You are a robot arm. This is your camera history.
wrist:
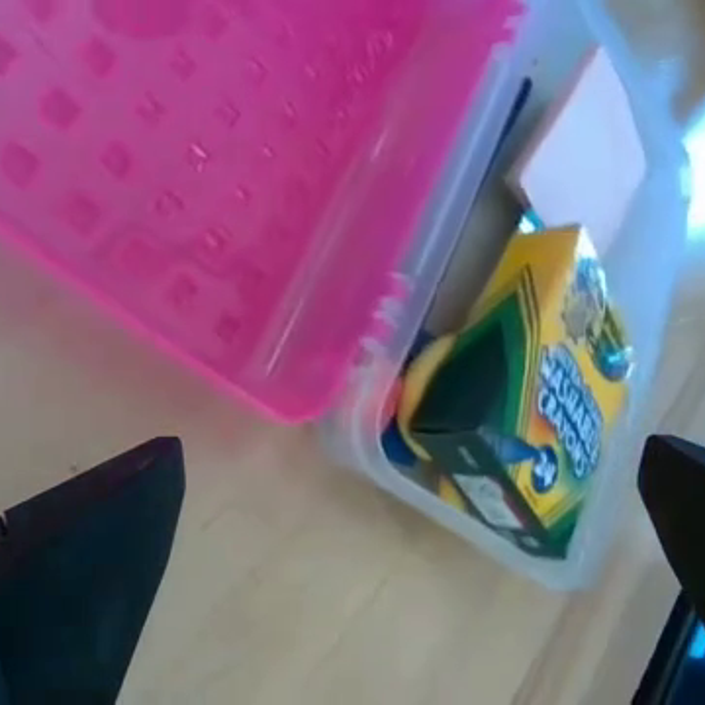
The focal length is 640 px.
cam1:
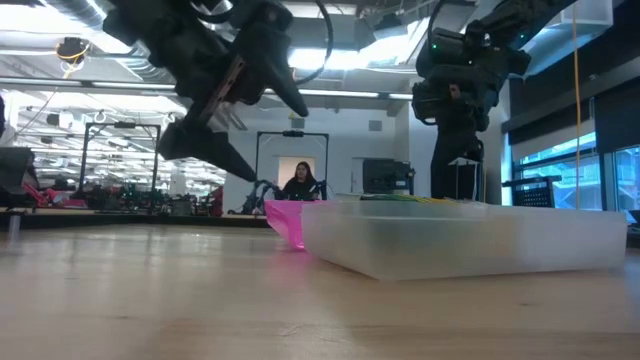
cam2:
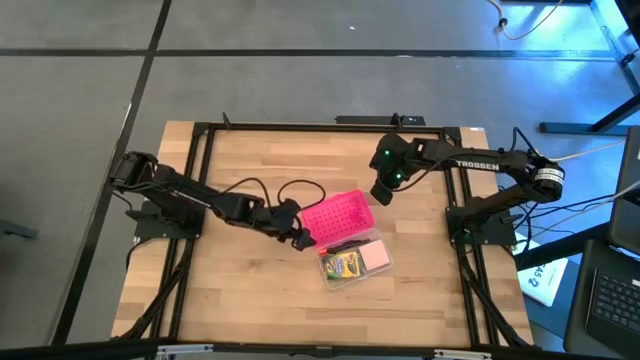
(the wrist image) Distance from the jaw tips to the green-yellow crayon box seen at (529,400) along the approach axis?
8.7 centimeters.
